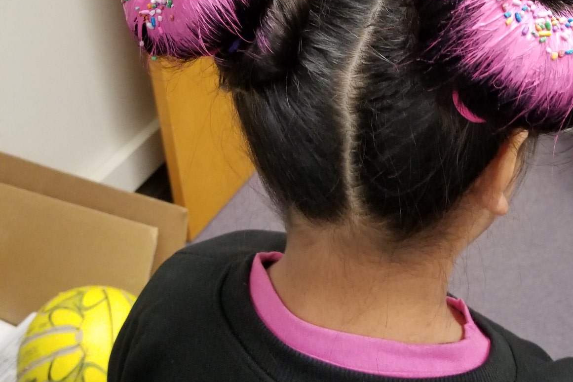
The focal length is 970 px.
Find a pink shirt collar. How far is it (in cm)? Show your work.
Location: (361, 344)
Edge pixels: (256, 310), (480, 364)
Size in the image = sqrt((480 - 256)^2 + (364 - 310)^2) = 230 px
Physical size ≈ 15.1 cm
Depth = focal length * physical size / size in the image = 970 * 15.1 / 230 = 63.7 cm
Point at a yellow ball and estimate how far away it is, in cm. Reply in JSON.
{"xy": [72, 355], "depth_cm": 92.7}
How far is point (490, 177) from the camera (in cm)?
65.3
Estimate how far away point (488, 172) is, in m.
0.650
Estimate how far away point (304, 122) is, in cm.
63.4
